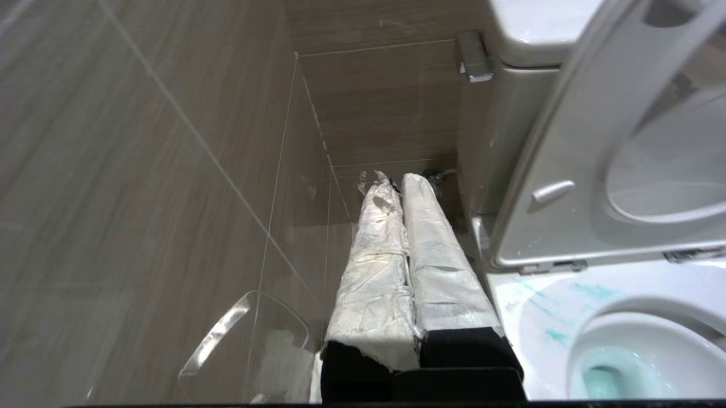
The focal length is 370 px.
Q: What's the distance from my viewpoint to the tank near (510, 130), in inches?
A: approx. 15.5 in
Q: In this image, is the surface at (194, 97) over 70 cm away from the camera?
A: no
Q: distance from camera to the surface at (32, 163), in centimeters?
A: approx. 16.1 cm
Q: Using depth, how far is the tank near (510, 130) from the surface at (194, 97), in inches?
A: approx. 12.5 in
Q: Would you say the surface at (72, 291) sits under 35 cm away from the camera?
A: yes
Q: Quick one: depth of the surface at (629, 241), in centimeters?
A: approx. 51.5 cm
